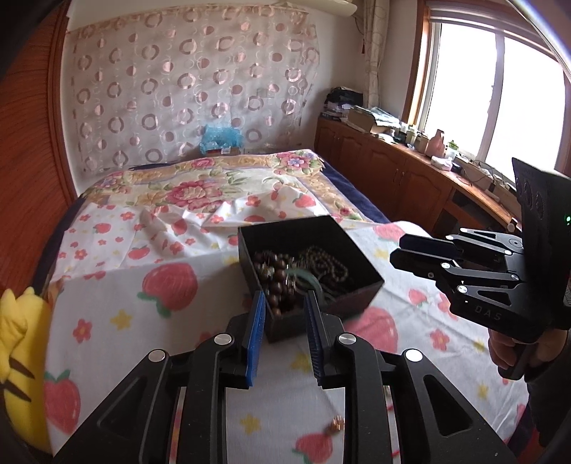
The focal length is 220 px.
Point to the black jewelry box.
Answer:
(311,264)

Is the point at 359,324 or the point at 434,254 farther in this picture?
the point at 359,324

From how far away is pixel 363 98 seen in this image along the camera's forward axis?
1703mm

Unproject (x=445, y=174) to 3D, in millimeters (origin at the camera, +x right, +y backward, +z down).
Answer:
(959, -1012, -407)

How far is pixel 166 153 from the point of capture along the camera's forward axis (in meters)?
1.626

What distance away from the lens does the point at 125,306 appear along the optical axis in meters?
0.206

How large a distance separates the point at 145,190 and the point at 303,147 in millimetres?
1675

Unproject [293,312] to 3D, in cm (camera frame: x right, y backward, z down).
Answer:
(0.7, -17.7, 5.8)

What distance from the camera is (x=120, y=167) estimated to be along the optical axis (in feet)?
4.851

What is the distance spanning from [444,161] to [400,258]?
1.407 m

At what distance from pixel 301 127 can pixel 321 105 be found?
12.50 inches

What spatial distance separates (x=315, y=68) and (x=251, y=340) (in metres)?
2.289

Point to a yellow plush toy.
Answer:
[18,357]

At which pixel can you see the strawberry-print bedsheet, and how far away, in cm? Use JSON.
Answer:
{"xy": [118, 286], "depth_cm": 22.5}

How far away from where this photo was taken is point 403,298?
0.268 metres

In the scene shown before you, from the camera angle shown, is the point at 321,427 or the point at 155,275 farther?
the point at 155,275

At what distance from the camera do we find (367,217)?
0.953 metres

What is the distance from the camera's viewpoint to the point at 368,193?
1658 millimetres

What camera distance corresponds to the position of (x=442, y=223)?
1.171 m

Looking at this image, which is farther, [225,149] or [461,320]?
[225,149]
